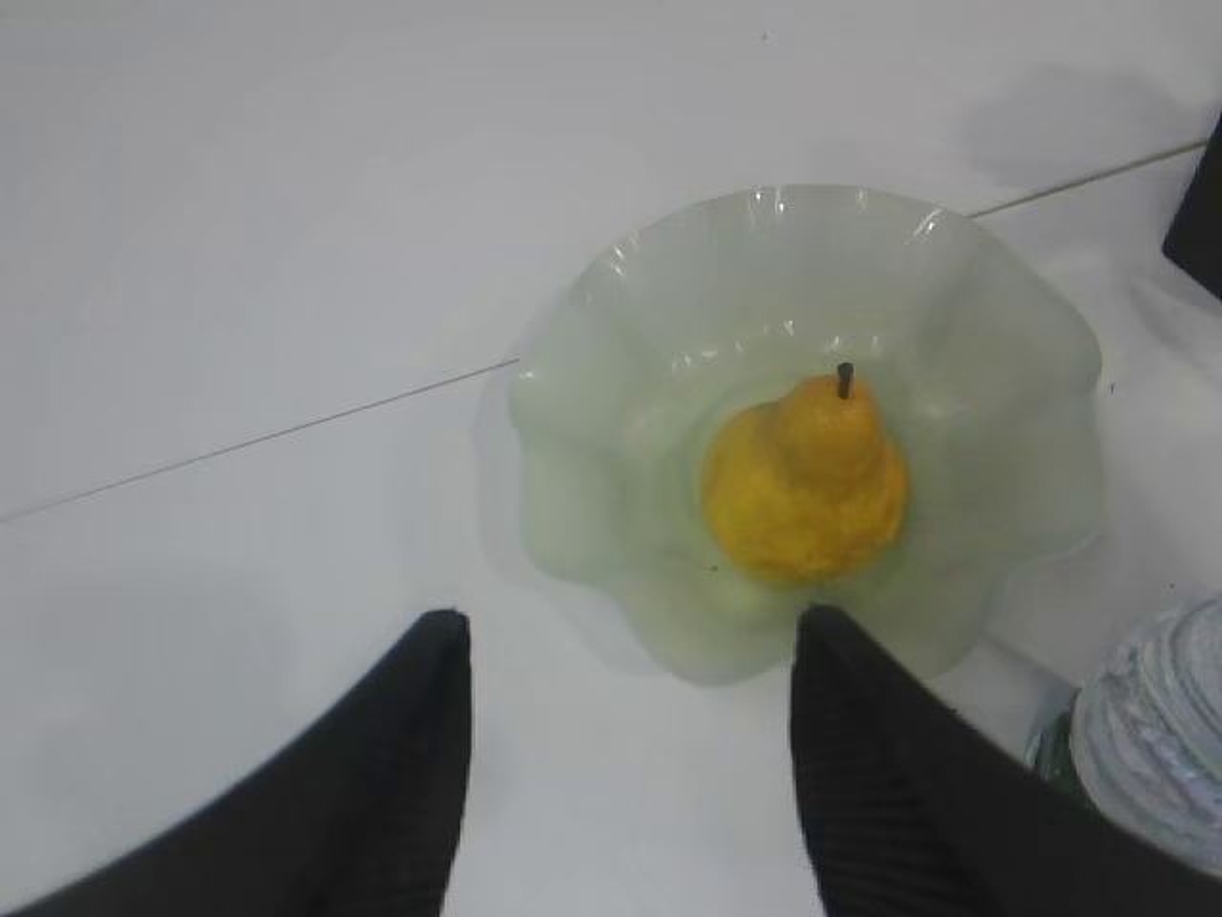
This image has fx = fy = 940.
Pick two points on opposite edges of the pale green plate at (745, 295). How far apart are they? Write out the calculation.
Real span: about 20.8 cm
Opposite edges: (521, 442), (1094, 421)
Apparent span = sqrt((1094 - 521)^2 + (442 - 421)^2) = 573 px
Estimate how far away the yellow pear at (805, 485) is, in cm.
33.4
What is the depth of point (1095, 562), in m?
0.354
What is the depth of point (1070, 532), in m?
0.311
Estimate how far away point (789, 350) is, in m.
0.421
